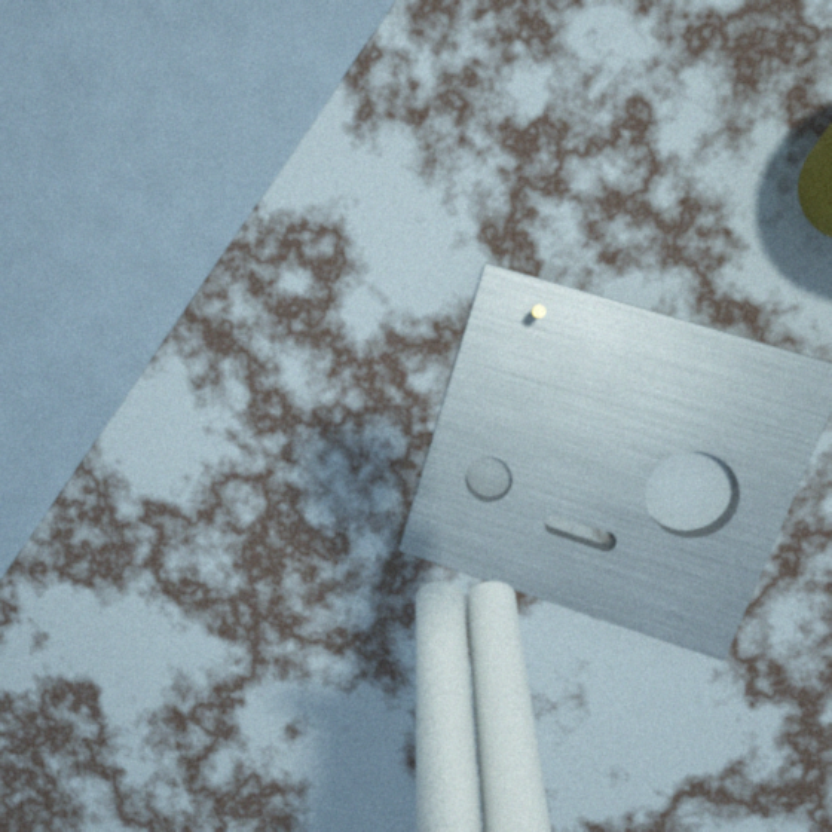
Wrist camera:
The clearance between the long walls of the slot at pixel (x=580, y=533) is 1 cm.
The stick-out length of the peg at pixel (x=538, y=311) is 3 cm.
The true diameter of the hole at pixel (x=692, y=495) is 5 cm.
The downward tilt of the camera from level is 77°.
